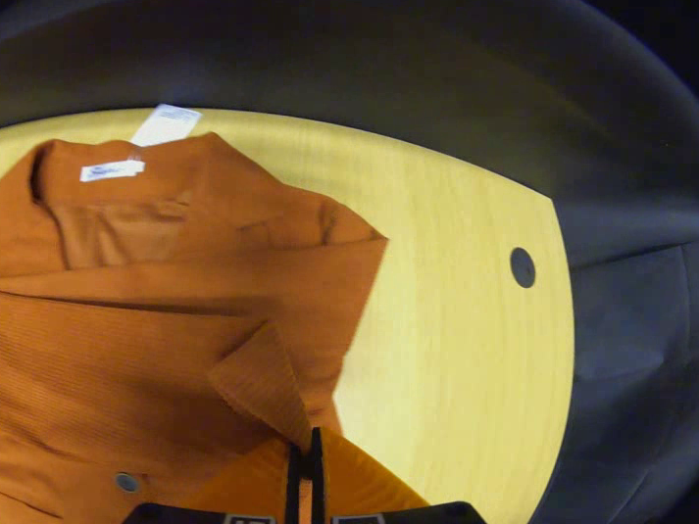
<question>From this vantage point, how far off is the point at x=191, y=193?</question>
<answer>8.5 inches</answer>
<question>From this vantage point, how far off is the point at x=425, y=182?</question>
<answer>12.5 inches</answer>
<question>From this vantage point, how far off is the wooden table @ x=453, y=355?</question>
<answer>10.9 inches</answer>
<question>From this vantage point, how far off is the point at x=228, y=340?</question>
<answer>7.7 inches</answer>
